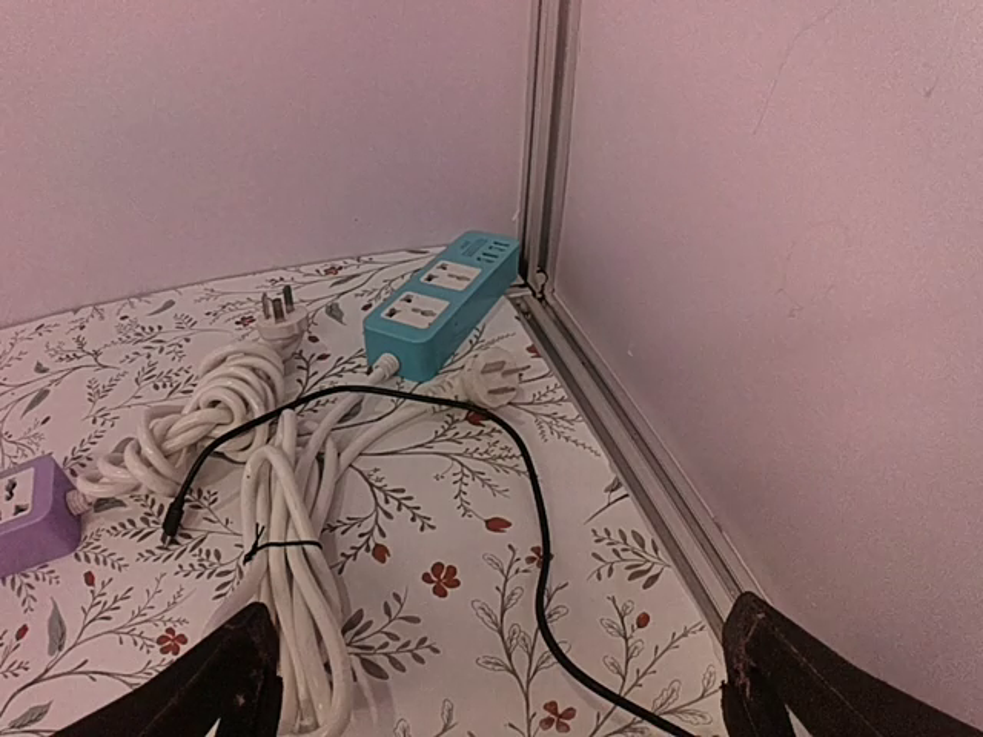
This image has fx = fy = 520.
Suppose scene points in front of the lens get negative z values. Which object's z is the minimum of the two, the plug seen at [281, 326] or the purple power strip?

the plug

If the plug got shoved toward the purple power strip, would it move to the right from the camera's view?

no

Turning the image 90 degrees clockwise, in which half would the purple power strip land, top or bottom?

top

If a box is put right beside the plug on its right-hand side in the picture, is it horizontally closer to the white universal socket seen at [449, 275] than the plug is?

yes

